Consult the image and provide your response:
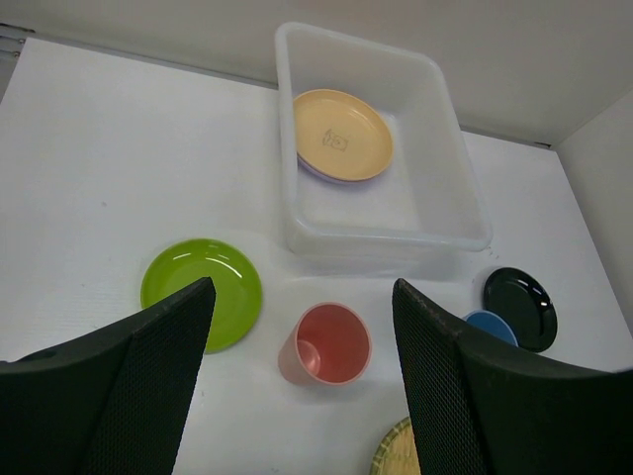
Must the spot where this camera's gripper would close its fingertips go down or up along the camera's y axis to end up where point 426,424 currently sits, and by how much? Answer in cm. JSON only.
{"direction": "down", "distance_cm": 3.2}

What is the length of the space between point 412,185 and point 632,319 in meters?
0.519

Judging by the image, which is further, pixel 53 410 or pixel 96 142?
pixel 96 142

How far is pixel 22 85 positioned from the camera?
0.560 m

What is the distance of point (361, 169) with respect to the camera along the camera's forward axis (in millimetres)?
679

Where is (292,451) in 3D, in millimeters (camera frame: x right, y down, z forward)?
(-29, 255, 467)

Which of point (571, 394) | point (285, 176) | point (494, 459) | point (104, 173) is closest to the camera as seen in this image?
point (571, 394)

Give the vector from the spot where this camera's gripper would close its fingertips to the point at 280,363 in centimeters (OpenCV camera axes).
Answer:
(-4.0, 13.9, 34.2)

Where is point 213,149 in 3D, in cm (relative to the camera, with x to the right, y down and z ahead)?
(-16.5, -14.5, 61.7)

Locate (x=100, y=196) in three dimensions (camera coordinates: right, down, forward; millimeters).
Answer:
(-295, -61, 526)

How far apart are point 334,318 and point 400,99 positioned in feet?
1.627

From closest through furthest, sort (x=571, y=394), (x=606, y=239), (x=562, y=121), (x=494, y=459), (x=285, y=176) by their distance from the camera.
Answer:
(x=571, y=394) → (x=494, y=459) → (x=285, y=176) → (x=606, y=239) → (x=562, y=121)

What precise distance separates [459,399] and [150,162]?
0.583 m

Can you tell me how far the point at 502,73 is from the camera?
753 millimetres

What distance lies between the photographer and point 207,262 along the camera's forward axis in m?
0.527

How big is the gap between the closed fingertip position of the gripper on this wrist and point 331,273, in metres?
0.443

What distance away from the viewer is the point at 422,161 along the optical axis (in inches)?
27.66

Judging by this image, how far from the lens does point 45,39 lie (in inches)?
24.11

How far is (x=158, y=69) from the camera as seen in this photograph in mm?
653

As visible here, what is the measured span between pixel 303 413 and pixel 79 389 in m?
0.465

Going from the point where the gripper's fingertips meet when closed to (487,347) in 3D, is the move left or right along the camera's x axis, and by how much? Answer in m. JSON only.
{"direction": "right", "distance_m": 0.043}

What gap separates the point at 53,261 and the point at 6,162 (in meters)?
0.158

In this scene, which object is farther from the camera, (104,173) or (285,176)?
(104,173)

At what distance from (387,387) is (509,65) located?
2.078ft

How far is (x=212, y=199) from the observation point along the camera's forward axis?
57.9cm

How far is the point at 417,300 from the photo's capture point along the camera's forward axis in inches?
4.67

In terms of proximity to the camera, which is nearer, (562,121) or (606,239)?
(606,239)
